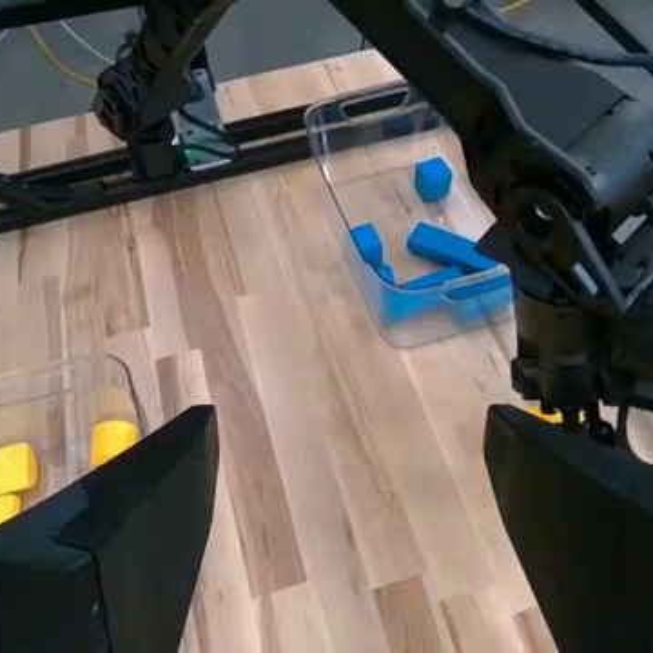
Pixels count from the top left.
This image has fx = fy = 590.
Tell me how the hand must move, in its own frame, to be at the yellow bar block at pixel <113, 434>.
Left 17.2 centimetres / down 20.2 centimetres / forward 33.6 centimetres
